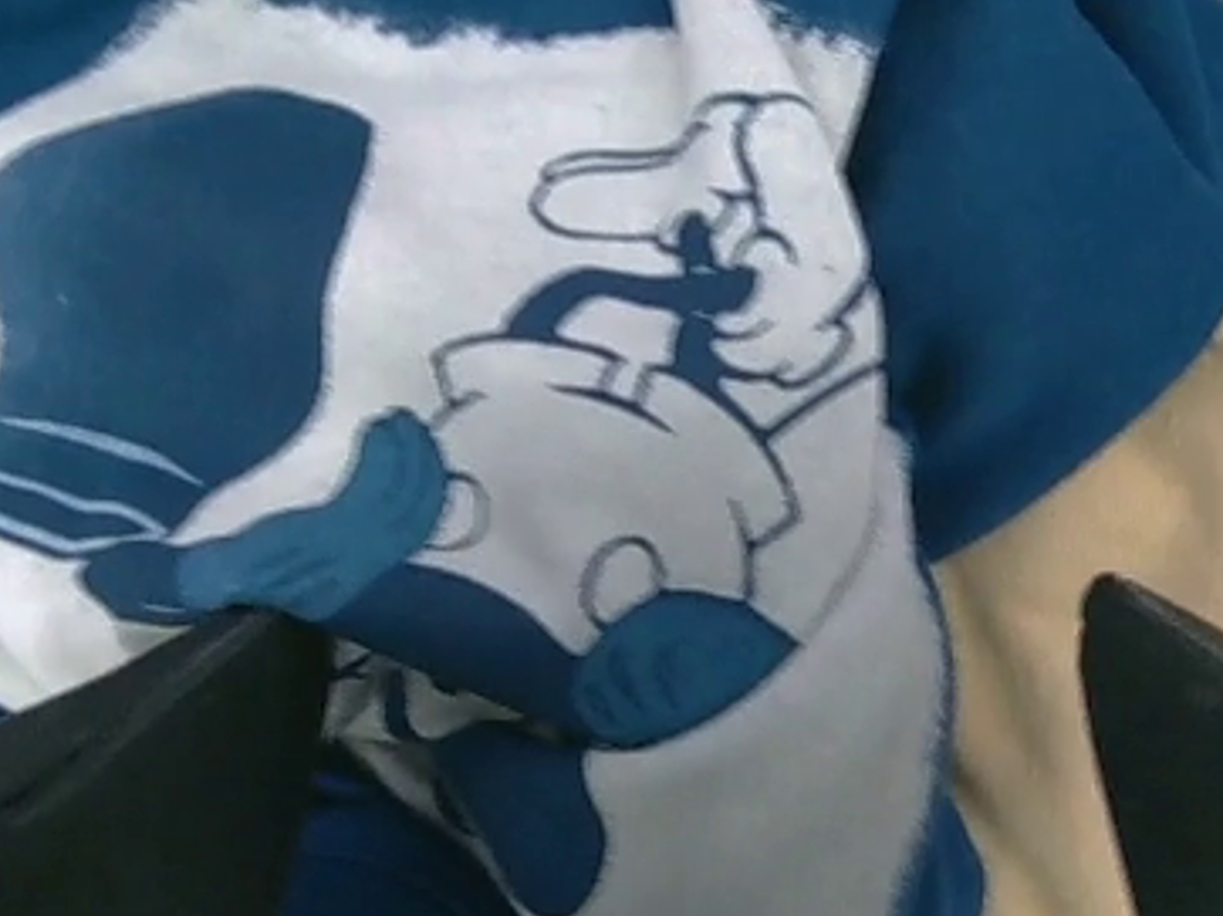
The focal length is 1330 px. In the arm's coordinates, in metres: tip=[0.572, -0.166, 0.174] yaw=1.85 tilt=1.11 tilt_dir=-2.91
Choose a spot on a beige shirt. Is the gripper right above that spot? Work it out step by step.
Beige shirt: pixel (1052, 789)
Spot straight below the gripper: (700, 613)
Error right in the image ≈ 0.054 m
Error up in the image ≈ -0.020 m
Image right, in the arm's axes = (cos(yaw), sin(yaw)) = (cos(1.85), sin(1.85)) = (-0.276, 0.961)
Image up, in the arm's axes = (-sin(yaw), cos(yaw)) = (-0.961, -0.276)
Move = error right × image right + error up × image up = 0.054 × (-0.276, 0.961) + (-0.020) × (-0.961, -0.276) = (0.004, 0.057) m
Goal = tip + move = (0.572, -0.166) + (0.004, 0.057) = (0.576, -0.109) m
Length of the move = √(0.004² + 0.057²) = 0.057 m
Lined up (within 0.02 m)? 0.057 ≥ 0.02, so no
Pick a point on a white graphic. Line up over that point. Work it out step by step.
White graphic: pixel (619, 400)
Spot straight below the gripper: (700, 613)
Error right in the image ≈ -0.010 m
Error up in the image ≈ 0.020 m
Image right, in the arm's axes = (cos(yaw), sin(yaw)) = (cos(1.85), sin(1.85)) = (-0.276, 0.961)
Image up, in the arm's axes = (-sin(yaw), cos(yaw)) = (-0.961, -0.276)
Move = error right × image right + error up × image up = -0.010 × (-0.276, 0.961) + 0.020 × (-0.961, -0.276) = (-0.016, -0.015) m
Goal = tip + move = (0.572, -0.166) + (-0.016, -0.015) = (0.556, -0.181) m
Length of the move = √((-0.016)² + (-0.015)²) = 0.022 m
Already lined up (within 0.02 m)? 0.022 ≥ 0.02, so no
